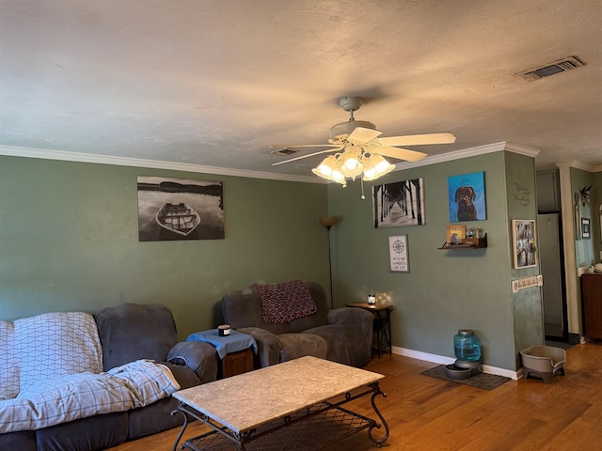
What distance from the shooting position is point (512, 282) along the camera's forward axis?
14.1ft

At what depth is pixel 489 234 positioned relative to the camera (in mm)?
4430

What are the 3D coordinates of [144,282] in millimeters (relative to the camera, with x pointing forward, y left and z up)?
(4473, 1630, -592)

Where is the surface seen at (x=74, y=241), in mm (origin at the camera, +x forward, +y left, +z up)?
(4098, 2158, -148)

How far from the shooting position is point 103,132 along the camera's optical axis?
3.36 m

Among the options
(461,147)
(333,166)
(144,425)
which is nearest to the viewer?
(333,166)

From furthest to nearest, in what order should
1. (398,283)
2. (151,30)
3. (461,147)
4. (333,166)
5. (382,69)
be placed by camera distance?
(398,283), (461,147), (333,166), (382,69), (151,30)

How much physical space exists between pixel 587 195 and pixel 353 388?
16.4ft

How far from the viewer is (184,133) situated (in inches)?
137

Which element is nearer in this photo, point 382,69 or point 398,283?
point 382,69

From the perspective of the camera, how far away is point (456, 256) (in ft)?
15.5

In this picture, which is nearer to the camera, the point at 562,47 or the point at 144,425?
the point at 562,47

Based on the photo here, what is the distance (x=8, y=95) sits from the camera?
2.50 meters

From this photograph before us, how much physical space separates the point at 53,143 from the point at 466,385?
4.34 m

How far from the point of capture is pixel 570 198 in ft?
18.3

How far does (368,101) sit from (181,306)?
10.2 feet

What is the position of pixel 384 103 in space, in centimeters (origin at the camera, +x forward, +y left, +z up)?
(284, -55, 81)

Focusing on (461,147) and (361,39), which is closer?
(361,39)

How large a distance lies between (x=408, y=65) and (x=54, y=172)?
11.1 feet

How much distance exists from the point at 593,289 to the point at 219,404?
5.16 m

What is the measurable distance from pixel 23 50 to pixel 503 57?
2.30 meters

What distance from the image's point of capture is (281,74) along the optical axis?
2.31 meters

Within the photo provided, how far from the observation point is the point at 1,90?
7.95ft
